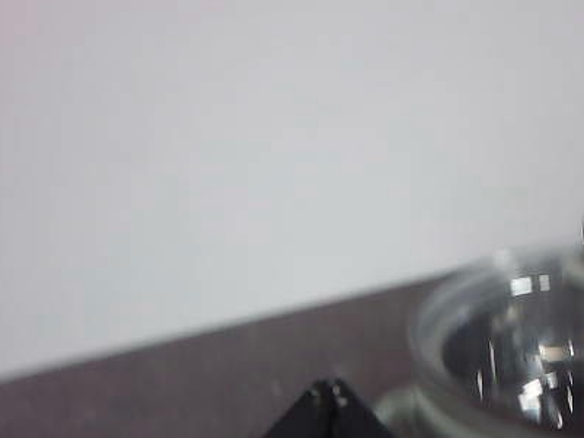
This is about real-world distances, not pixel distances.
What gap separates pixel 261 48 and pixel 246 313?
0.316 m

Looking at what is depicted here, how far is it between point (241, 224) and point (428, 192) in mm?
240

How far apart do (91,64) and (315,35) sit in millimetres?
244

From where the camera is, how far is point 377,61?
0.776m

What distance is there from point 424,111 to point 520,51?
13.5cm

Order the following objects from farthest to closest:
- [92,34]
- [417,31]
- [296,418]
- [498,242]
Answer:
[498,242]
[417,31]
[92,34]
[296,418]

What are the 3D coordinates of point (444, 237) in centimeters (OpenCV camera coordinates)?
(19.9, 2.4, 85.2)

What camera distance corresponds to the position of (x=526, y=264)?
437 millimetres

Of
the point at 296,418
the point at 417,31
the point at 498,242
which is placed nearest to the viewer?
the point at 296,418

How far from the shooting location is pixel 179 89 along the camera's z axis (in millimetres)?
750

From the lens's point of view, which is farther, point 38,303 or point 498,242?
point 498,242

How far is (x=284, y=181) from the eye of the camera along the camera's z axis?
0.795m

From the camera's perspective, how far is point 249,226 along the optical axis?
80.2cm

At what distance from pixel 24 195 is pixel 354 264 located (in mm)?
393

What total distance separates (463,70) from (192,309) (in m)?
0.436

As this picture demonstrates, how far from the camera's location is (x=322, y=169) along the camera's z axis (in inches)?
31.47

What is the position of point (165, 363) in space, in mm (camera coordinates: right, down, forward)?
(-141, 161, 736)

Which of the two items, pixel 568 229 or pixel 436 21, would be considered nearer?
pixel 436 21

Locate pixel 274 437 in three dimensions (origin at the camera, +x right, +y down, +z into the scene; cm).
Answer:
(-0.3, 3.4, 10.2)

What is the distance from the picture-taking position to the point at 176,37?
2.417 feet

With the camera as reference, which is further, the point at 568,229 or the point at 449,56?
the point at 568,229

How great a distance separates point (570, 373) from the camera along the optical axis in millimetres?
414

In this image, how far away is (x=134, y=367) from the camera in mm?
739
